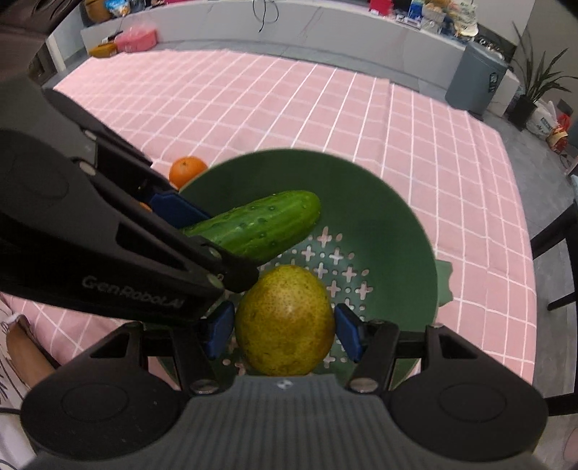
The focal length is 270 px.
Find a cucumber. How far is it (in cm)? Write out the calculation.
Position in the image: (257, 230)
Edges: (246, 205), (268, 261)
Size in pixels = √((268 - 246)² + (261 - 205)²) = 60 px
Real size ≈ 3.5 cm
Distance from the camera = focal length × real size / size in pixels = 270 × 3.5 / 60 = 15.8 cm
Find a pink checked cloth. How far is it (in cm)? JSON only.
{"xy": [221, 105], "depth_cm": 35.9}
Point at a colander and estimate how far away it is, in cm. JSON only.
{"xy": [368, 248], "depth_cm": 21.9}
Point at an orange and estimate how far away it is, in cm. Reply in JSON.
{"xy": [185, 169], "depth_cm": 25.3}
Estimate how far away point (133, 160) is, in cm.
11.6
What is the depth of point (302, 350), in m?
0.122
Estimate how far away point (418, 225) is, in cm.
17.3
